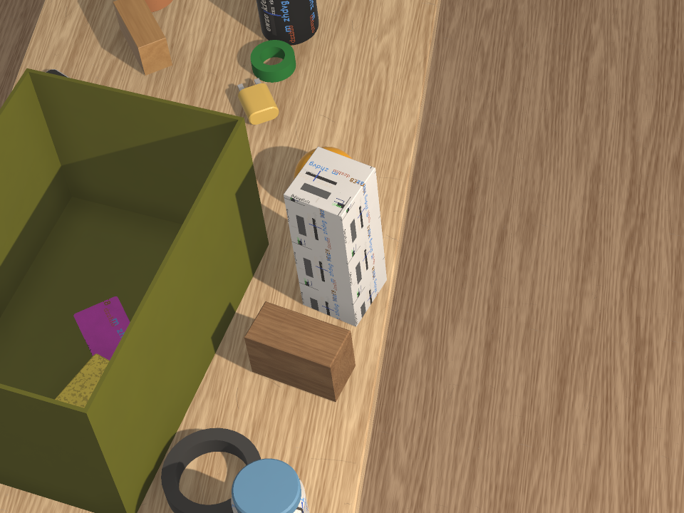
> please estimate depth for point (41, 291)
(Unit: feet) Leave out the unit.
6.0
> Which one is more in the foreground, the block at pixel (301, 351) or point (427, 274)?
block at pixel (301, 351)
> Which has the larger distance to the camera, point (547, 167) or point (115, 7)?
point (547, 167)
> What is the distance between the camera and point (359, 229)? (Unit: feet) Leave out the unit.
5.4
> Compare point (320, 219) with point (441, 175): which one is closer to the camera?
point (320, 219)
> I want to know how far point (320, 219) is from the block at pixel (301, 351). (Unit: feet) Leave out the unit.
0.5
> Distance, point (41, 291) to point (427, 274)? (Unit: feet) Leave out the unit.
3.2
